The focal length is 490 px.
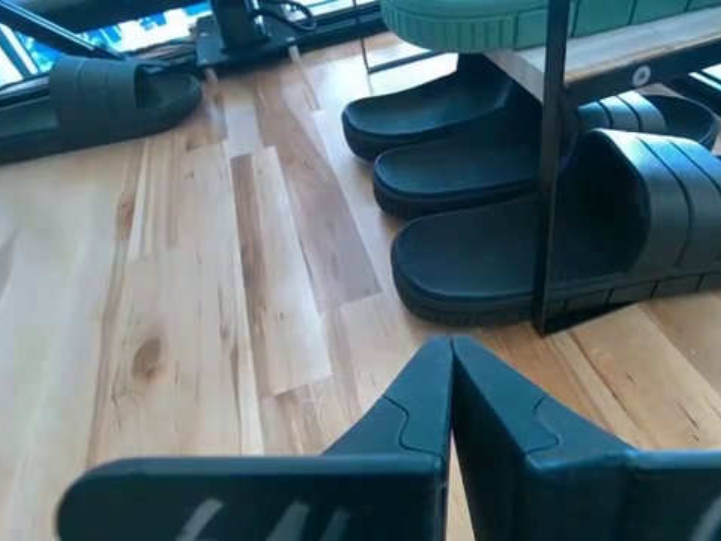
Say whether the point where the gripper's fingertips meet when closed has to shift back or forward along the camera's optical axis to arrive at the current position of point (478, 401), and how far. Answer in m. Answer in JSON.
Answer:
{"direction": "back", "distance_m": 0.032}

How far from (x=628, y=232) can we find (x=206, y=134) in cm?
42.0

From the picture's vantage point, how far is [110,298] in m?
0.361

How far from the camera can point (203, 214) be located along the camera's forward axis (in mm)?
416

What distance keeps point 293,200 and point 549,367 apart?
0.245 meters

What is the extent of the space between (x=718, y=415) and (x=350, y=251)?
0.236m

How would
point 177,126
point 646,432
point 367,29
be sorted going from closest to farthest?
point 646,432
point 177,126
point 367,29

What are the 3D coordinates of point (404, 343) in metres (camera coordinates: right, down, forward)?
(0.026, 0.042, 0.281)

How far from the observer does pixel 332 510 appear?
0.117 ft

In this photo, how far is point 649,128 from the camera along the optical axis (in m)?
0.315

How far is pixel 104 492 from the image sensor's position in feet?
0.121

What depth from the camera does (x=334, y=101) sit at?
20.62 inches

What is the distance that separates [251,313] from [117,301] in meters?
0.105

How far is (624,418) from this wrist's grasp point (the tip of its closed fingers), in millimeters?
166

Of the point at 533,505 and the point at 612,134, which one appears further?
the point at 612,134

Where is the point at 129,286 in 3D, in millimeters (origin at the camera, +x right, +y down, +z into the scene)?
(-165, 12, 366)

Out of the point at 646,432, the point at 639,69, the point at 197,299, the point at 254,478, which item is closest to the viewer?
the point at 254,478

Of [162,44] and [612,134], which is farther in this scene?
[162,44]

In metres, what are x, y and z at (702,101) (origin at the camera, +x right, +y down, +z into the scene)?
(0.298, -0.148, 0.395)

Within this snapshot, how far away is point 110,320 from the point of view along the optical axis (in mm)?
344

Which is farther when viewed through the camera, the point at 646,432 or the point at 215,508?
the point at 646,432

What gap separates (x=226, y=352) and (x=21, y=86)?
1.967ft

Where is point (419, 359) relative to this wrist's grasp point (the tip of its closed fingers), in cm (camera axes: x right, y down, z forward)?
(-1.0, -0.3, -1.9)

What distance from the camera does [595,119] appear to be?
12.46 inches

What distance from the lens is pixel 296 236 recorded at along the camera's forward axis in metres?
0.371

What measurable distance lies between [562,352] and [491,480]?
0.208 meters

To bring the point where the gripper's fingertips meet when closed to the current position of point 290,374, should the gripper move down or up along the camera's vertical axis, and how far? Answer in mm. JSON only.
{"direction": "down", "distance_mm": 40}
